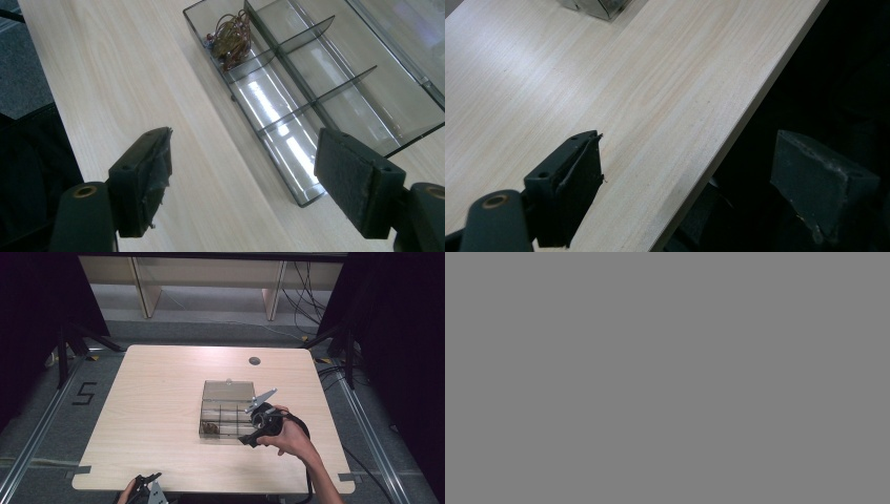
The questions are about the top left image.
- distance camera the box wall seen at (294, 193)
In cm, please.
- 17.9 cm
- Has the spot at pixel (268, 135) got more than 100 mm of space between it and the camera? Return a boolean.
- true
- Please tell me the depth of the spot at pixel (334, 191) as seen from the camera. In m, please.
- 0.089 m
